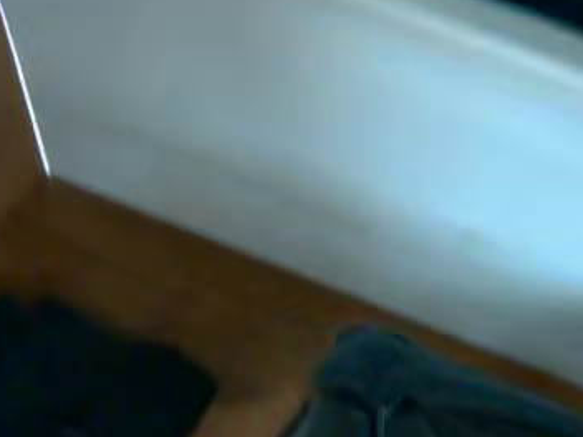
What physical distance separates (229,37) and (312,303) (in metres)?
0.326

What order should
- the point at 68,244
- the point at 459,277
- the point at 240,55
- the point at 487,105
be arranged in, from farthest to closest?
1. the point at 68,244
2. the point at 459,277
3. the point at 240,55
4. the point at 487,105

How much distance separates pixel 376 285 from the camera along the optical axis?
0.661 meters

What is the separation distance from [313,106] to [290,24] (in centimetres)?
8.3

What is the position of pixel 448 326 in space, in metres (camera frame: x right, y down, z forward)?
(0.198, 0.137, 0.660)

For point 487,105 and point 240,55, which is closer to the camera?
point 487,105

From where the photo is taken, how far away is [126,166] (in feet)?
2.283

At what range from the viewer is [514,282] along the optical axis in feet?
1.856

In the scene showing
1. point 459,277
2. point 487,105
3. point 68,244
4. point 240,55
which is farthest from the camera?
point 68,244

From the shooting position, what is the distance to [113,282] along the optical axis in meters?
0.658

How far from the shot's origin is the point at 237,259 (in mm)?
697

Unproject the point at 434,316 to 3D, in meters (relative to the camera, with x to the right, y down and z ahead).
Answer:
(0.180, 0.124, 0.658)

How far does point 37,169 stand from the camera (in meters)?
0.741

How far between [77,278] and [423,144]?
419 millimetres

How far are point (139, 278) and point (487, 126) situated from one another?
432 millimetres

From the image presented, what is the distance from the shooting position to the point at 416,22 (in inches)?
16.40

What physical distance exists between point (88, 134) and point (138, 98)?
111mm

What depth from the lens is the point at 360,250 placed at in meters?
0.631

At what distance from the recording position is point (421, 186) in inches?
20.79

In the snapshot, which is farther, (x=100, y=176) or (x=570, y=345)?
(x=100, y=176)

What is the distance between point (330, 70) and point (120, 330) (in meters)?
0.343

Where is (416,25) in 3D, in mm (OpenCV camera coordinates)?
(100, -155, 417)

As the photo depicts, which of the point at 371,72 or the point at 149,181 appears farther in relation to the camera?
the point at 149,181
